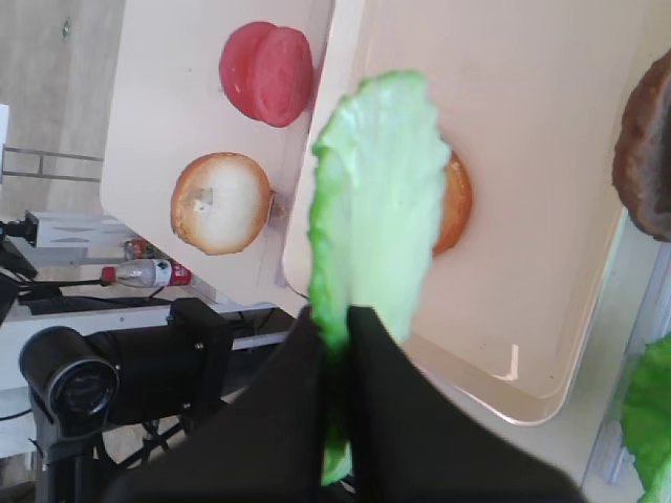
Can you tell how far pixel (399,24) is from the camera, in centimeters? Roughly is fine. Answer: 39 centimeters.
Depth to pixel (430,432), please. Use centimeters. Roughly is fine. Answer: 7 centimeters.
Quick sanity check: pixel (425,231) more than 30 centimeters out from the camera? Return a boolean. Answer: False
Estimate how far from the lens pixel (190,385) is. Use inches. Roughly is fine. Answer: 22 inches.
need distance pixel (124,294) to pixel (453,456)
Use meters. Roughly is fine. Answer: 1.38 meters.
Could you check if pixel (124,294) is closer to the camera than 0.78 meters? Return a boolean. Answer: False
